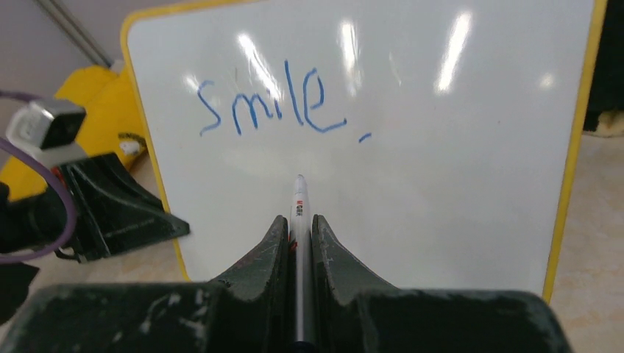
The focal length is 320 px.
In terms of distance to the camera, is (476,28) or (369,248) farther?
(369,248)

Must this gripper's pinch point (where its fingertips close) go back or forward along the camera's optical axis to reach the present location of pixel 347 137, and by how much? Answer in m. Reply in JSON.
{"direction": "forward", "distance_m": 0.105}

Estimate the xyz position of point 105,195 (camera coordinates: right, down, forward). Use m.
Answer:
(-0.201, 0.016, 0.307)

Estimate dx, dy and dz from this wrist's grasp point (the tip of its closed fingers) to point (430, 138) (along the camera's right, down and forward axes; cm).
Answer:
(9.2, -5.0, 8.9)

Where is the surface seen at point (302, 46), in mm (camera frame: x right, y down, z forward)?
(-8, -100, 241)

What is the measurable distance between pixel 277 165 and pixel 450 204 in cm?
14.5

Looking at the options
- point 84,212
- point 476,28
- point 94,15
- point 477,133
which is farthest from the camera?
point 94,15

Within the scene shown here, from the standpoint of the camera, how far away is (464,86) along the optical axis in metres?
0.22

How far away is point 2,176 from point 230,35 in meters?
0.56

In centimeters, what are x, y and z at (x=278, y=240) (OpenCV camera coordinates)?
(-1.2, 2.1, 11.0)

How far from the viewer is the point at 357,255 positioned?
0.29m

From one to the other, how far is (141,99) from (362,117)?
0.20m

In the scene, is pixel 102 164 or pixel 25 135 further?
pixel 102 164

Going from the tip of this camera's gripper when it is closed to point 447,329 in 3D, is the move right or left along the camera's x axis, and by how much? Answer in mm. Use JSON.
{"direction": "right", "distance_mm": 17}

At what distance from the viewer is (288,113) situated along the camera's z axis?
0.854 feet

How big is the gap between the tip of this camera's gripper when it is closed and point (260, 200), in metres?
0.15

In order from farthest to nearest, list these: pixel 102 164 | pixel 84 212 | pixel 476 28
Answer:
pixel 102 164 > pixel 84 212 > pixel 476 28

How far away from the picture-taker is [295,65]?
0.25 metres

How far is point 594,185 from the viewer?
1.126 feet

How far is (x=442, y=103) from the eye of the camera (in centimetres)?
22.8

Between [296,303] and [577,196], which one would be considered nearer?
[296,303]

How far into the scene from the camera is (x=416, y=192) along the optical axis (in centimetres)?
25.4

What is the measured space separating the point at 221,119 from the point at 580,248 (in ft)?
1.21

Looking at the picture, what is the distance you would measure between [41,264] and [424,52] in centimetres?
57.0

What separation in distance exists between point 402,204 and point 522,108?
0.357ft

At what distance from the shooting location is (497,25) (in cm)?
20.4

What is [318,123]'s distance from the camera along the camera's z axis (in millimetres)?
256
